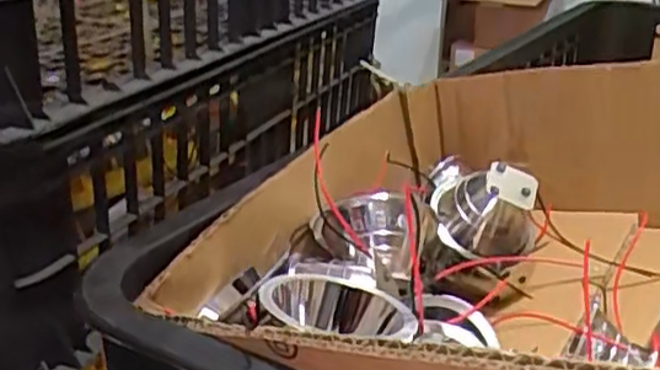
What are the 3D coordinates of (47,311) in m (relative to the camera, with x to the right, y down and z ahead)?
(-0.142, 0.064, 0.410)

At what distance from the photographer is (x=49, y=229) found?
0.393 m

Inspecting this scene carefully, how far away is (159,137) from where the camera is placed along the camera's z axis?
0.479 meters

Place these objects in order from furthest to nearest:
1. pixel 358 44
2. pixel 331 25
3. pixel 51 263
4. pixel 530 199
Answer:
1. pixel 358 44
2. pixel 331 25
3. pixel 51 263
4. pixel 530 199

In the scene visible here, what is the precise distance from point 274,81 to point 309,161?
1.023 feet

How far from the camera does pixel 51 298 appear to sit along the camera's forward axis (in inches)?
16.27

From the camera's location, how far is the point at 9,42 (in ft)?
1.160

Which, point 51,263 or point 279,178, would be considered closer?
point 279,178

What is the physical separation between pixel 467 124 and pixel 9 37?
0.231 metres

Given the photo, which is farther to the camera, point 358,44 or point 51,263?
point 358,44

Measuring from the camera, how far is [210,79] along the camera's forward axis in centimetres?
50.7

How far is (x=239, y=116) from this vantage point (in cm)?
57.7

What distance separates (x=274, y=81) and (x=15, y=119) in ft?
0.901

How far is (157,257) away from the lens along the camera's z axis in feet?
0.901

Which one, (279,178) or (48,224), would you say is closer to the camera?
(279,178)

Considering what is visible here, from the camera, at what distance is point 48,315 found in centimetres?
41.1

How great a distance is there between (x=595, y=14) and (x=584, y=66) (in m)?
0.288

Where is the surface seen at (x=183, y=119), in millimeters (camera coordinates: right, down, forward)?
(-89, -40, 494)

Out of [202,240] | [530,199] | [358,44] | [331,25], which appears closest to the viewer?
[202,240]

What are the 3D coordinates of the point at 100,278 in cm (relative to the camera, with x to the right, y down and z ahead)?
(-7.0, 2.8, 24.7)

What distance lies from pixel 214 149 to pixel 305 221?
0.785 feet

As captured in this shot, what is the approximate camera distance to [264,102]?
1.968ft

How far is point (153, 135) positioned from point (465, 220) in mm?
229
